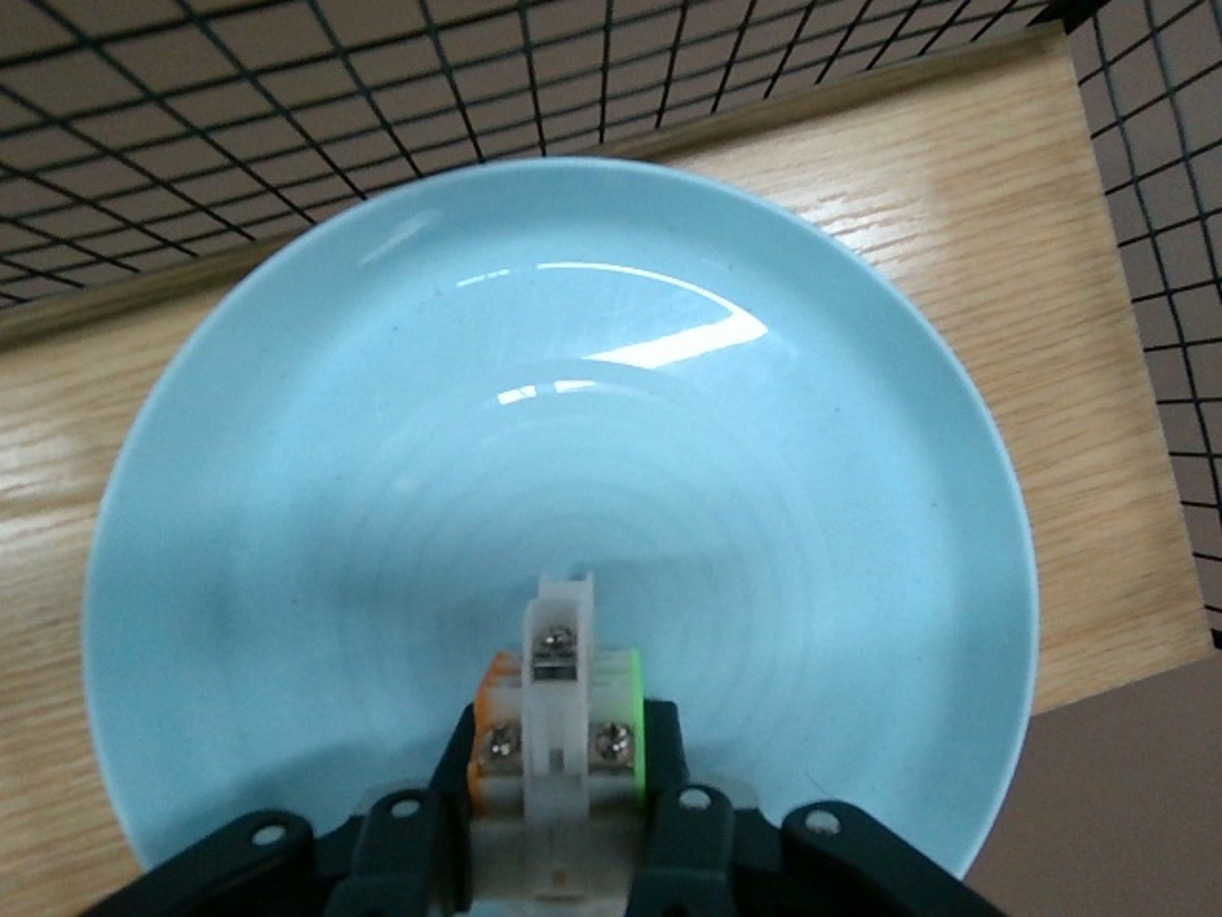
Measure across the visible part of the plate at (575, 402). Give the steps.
Real size ≈ 18.6 cm
Edge pixels: (103, 510), (1027, 519)
Size in the image = sqrt((1027 - 103)^2 + (519 - 510)^2) = 924 px
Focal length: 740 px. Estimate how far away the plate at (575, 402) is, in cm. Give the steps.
Distance from the camera = focal length * real size / size in the image = 740 * 18.6 / 924 = 14.9 cm
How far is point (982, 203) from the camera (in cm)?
17.7
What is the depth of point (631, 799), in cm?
11.8
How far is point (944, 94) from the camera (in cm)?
17.5
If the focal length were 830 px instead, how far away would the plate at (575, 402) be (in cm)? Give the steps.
Distance from the camera = focal length * real size / size in the image = 830 * 18.6 / 924 = 16.7 cm
